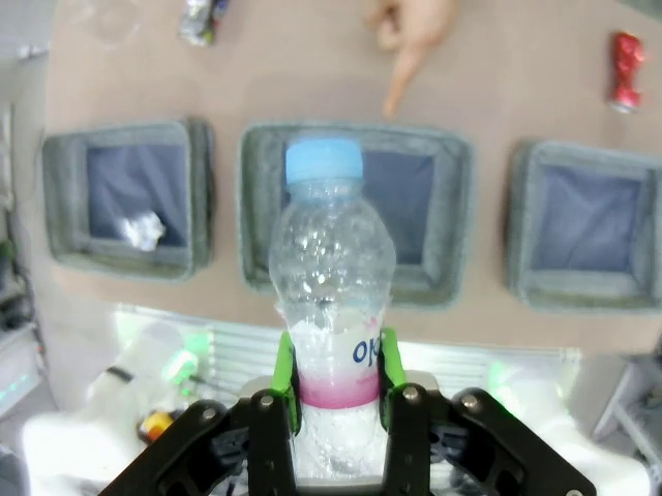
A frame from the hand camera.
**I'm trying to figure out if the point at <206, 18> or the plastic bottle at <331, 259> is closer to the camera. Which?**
plastic bottle at <331, 259>

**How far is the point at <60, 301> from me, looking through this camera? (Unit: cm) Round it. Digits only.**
170

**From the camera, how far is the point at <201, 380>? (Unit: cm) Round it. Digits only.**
77

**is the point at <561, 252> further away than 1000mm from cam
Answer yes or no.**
No.

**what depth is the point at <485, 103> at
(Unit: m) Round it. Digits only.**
0.46

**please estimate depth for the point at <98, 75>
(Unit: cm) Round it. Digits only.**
50

